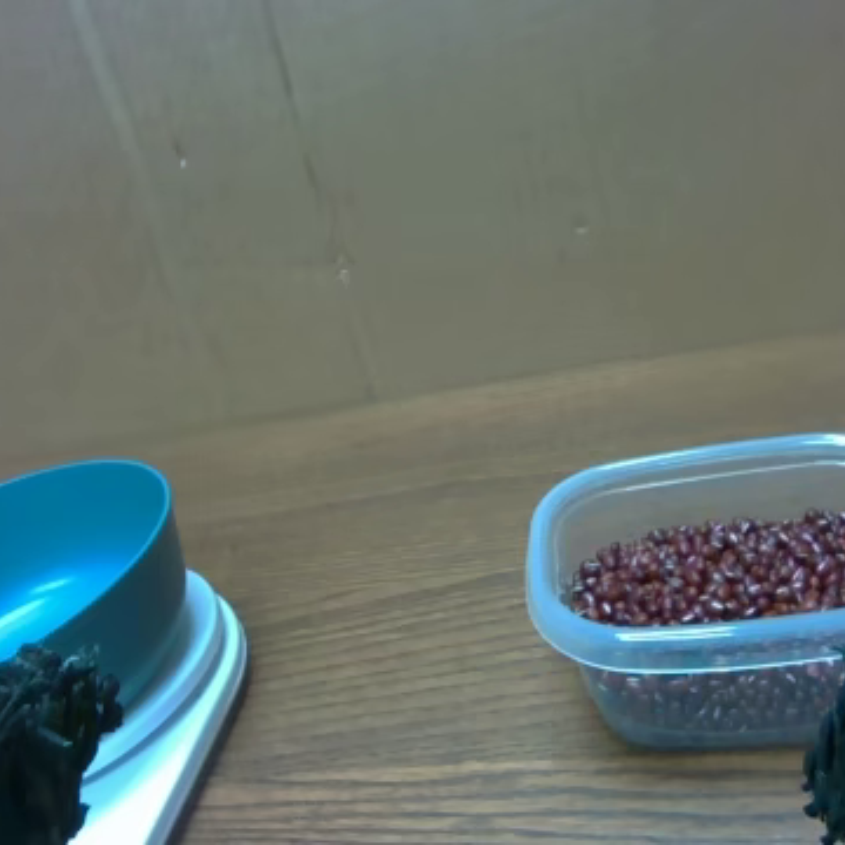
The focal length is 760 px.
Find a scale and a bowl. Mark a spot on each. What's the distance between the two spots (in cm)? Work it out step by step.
Scale: at (144, 771), depth ≈ 30.5 cm
Bowl: at (724, 684), depth ≈ 25.1 cm
Offset across the image ≈ 22.2 cm
Depth offset = 30.5 - 25.1 = 5.4 cm
Total distance = √(offset across the image² + depth offset²) = √(22.2² + 5.4²) = 22.8 cm
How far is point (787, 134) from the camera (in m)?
0.539
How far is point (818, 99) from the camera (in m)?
0.528
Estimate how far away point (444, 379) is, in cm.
63.8
